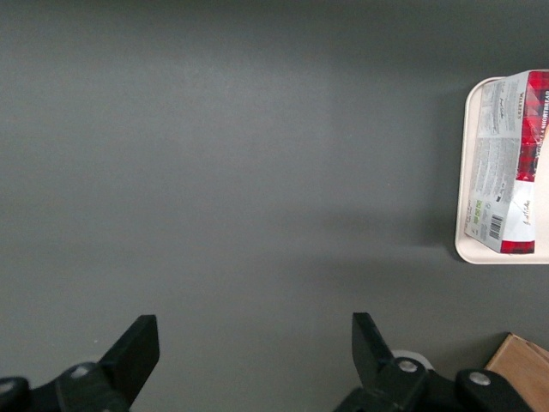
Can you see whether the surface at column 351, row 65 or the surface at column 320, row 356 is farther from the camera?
the surface at column 320, row 356

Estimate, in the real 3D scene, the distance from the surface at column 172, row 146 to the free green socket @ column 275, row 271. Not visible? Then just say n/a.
n/a

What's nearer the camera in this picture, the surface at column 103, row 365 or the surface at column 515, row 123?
Going with the surface at column 103, row 365.

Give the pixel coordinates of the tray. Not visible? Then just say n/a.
column 480, row 256

